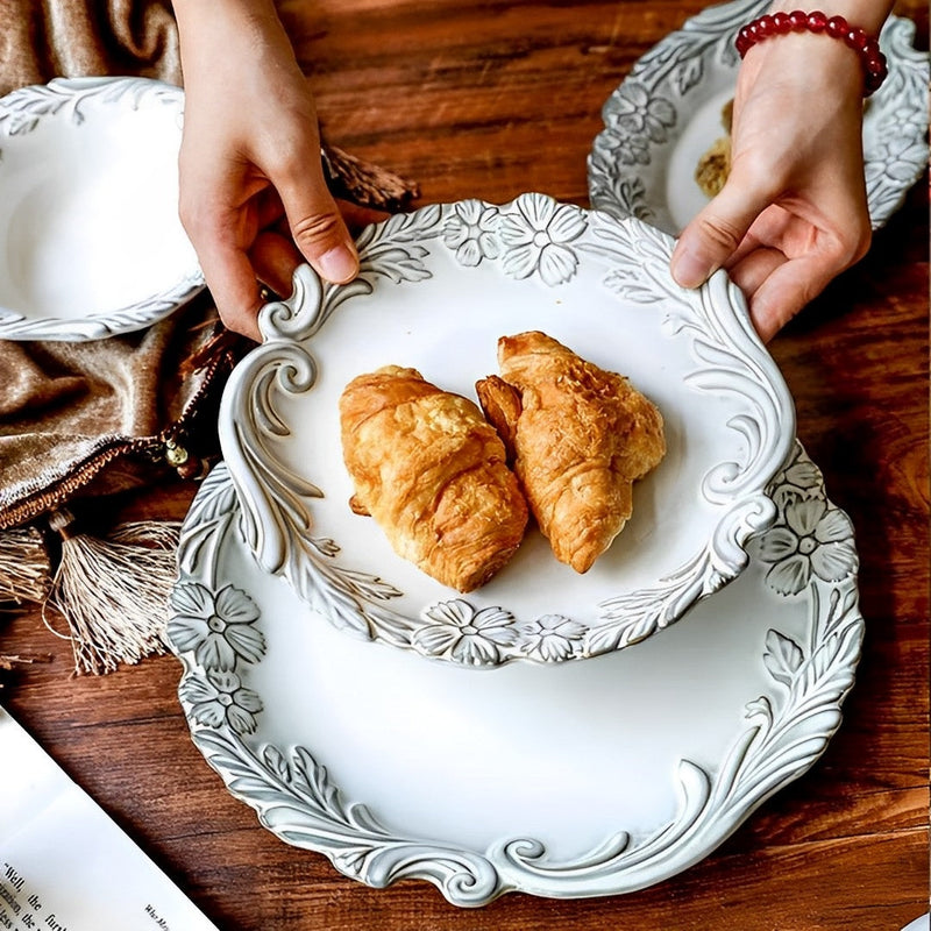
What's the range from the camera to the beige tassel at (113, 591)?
0.650 m
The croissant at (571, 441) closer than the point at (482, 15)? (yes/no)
yes
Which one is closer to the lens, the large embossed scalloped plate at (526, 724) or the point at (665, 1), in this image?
the large embossed scalloped plate at (526, 724)
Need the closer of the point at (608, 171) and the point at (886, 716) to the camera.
the point at (886, 716)
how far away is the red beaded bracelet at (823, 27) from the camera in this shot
0.649 m
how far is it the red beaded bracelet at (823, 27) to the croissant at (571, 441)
0.222 m
